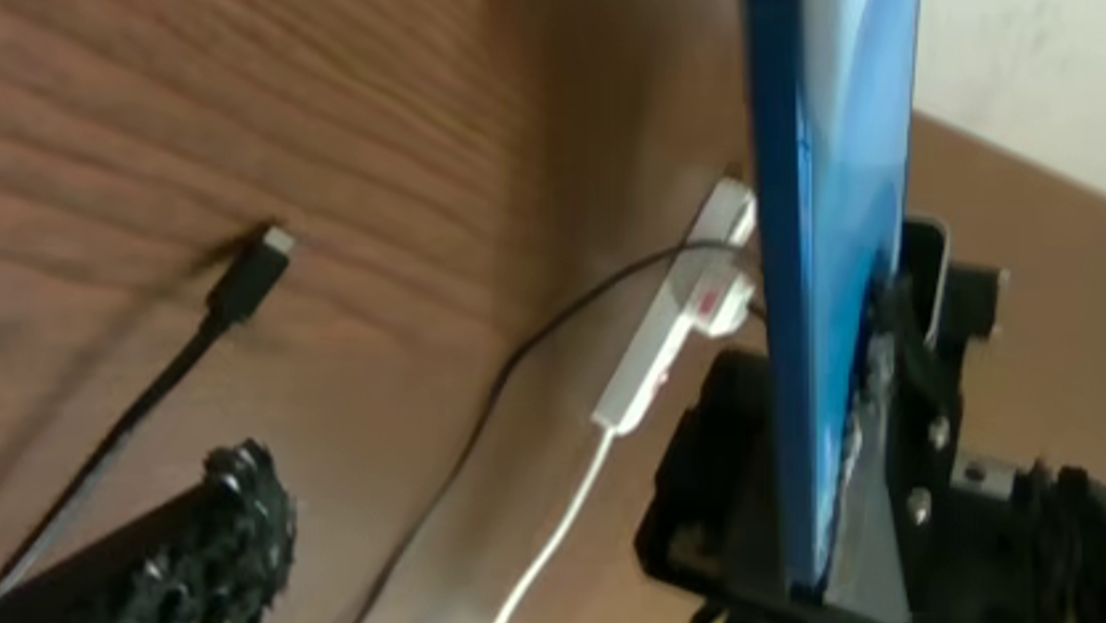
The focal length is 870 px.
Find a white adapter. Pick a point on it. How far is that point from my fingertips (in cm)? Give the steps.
Where the fingertips would meet: at (656, 520), depth ≈ 9.5 cm
White adapter: at (701, 298), depth ≈ 61.0 cm
Forward = object depth - fingertip depth = 61.0 - 9.5 = 51.5 cm
Right of the fingertips ≈ 2.7 cm
Down from the fingertips ≈ 2.5 cm
Total distance = sqrt(forward^2 + right^2 + down^2) = sqrt(51.5^2 + 2.7^2 + 2.5^2) = 51.6 cm
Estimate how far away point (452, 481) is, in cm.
45.4
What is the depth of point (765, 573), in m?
0.209
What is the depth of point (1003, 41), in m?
0.718
